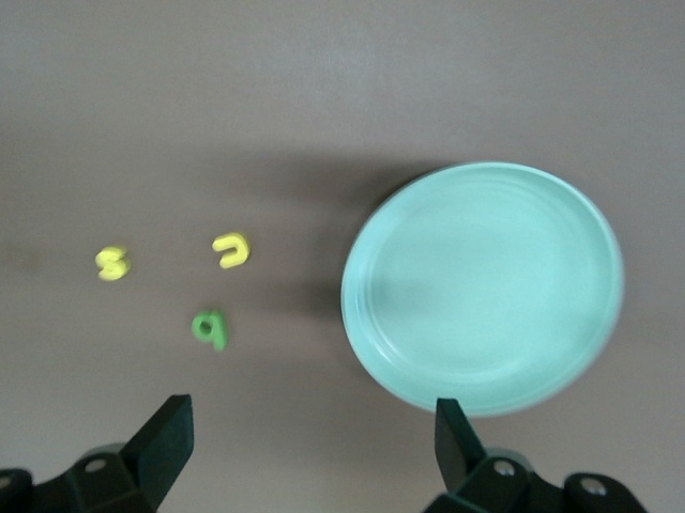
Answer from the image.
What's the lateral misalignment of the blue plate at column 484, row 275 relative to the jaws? Right: 11.7 cm.
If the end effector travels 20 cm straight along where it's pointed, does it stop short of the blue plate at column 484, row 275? No.
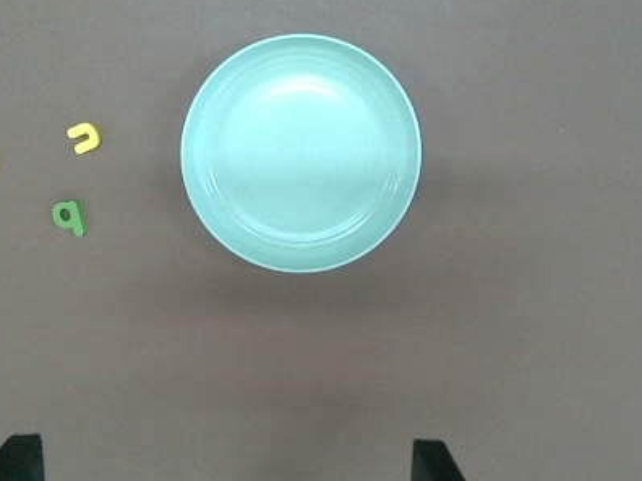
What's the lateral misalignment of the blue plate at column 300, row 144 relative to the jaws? Right: 3.6 cm.
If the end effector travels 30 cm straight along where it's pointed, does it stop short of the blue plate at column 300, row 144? Yes.
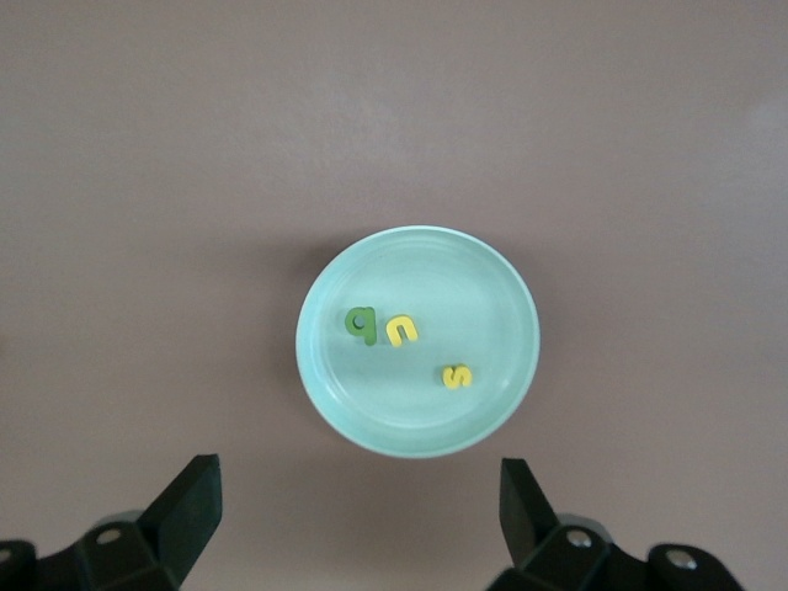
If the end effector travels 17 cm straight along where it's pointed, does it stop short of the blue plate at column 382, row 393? Yes.
